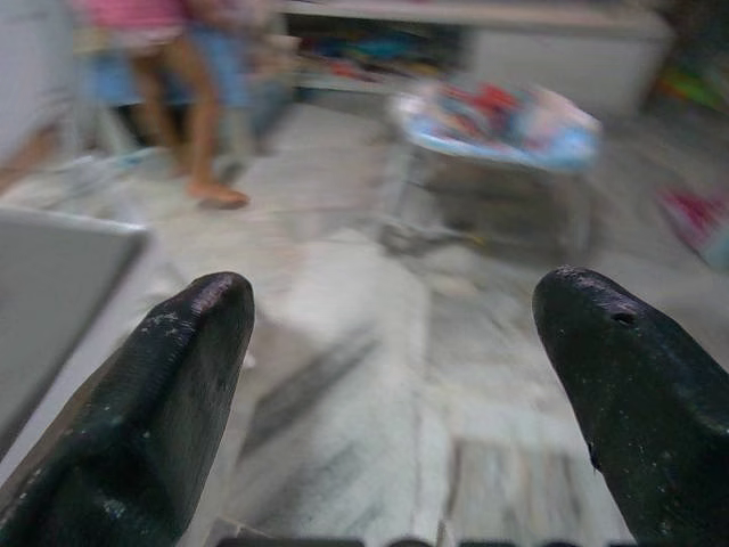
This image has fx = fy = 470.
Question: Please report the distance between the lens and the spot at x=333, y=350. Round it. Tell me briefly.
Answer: The spot at x=333, y=350 lies at roughly 96 centimetres from the camera.

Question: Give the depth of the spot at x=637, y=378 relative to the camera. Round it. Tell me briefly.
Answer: Looking through the camera, the spot at x=637, y=378 is about 7 centimetres away.

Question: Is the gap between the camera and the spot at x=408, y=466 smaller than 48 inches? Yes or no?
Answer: Yes

